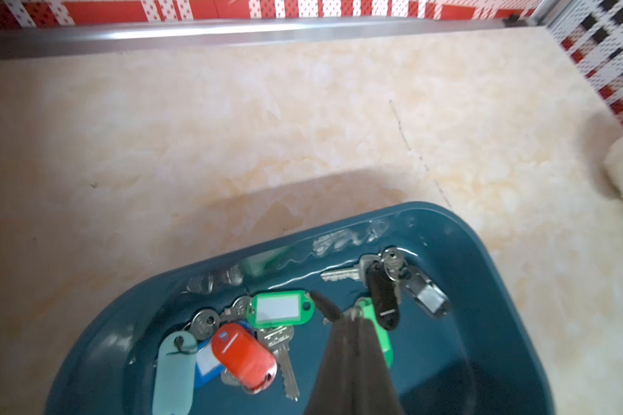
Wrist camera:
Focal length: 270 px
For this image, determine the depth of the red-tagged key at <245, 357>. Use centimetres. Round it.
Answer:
18 centimetres.
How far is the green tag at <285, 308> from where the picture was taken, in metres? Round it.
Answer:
0.20 metres.
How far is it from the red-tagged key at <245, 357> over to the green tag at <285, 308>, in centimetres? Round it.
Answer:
4 centimetres.
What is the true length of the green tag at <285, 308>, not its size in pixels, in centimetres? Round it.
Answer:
5 centimetres.
